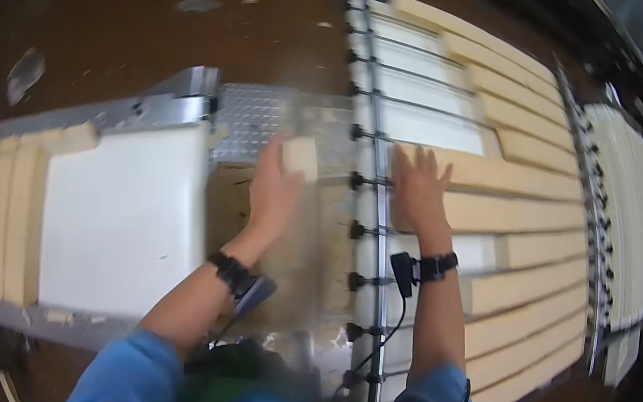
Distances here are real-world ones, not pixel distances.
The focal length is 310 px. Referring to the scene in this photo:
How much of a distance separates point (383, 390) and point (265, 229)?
0.382 meters

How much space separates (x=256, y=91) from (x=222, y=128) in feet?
0.859

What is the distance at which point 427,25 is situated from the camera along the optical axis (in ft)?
2.476

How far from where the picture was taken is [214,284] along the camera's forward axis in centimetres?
37.5

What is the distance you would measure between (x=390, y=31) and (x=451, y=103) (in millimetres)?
248

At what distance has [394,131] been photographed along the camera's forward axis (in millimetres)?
638

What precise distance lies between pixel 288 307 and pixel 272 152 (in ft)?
2.934

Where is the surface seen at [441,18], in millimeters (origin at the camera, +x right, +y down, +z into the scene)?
(366, -533, 767)

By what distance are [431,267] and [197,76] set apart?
1.988 ft

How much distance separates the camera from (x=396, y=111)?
0.668 m

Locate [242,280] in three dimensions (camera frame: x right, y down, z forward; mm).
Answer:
(-107, 111, 416)

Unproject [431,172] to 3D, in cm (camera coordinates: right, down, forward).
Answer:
(19.7, -4.9, 53.4)

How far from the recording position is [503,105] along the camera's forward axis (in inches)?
30.70

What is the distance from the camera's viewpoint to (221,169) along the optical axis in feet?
3.851

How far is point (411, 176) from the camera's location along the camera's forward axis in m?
0.516

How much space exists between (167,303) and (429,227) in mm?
382

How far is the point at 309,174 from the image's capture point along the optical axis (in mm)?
526

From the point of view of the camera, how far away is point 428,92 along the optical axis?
728 mm
